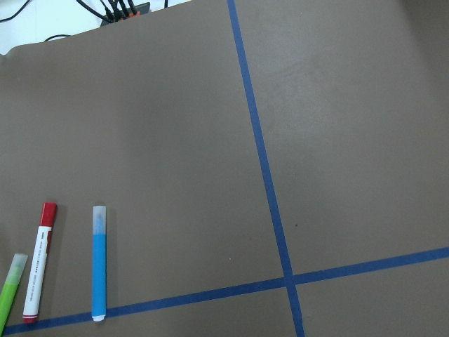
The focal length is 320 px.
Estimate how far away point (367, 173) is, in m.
0.372
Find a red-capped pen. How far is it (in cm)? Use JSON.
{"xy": [38, 270], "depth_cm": 39.7}
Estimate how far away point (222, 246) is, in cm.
37.8
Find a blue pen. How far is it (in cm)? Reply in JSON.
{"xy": [99, 263], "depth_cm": 38.9}
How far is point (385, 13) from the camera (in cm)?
41.8
